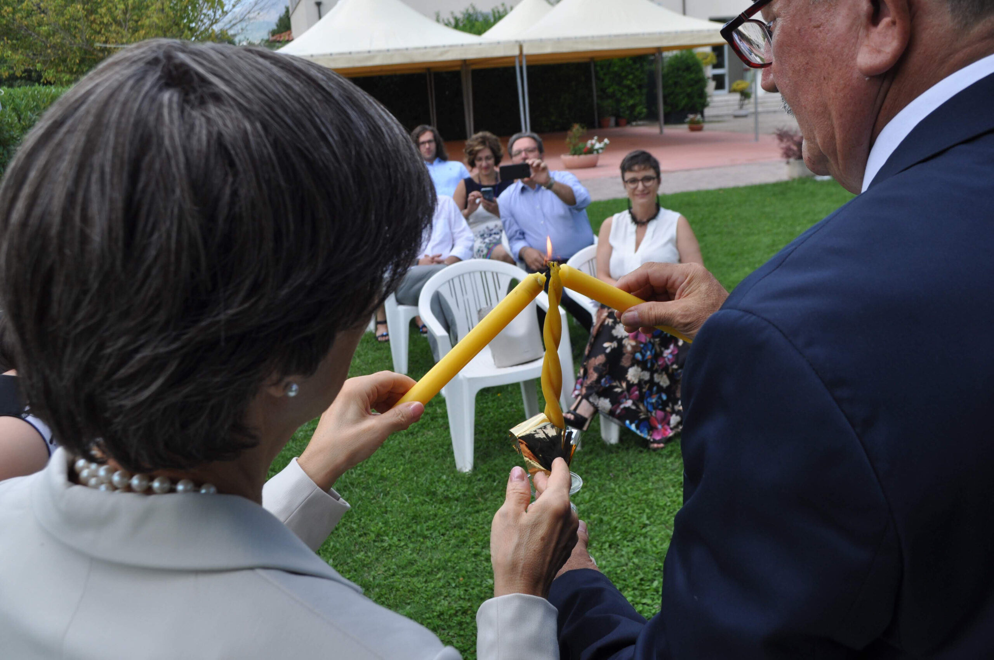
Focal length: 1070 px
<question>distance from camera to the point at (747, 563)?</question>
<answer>1.33 m</answer>
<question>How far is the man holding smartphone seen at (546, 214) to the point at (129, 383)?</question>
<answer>3.39 m</answer>
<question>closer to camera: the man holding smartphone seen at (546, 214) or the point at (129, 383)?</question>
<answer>the point at (129, 383)</answer>
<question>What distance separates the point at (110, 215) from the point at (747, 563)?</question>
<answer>0.87 m</answer>
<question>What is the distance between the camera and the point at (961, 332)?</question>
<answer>1.27 m</answer>
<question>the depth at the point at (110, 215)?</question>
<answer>1.21 m</answer>
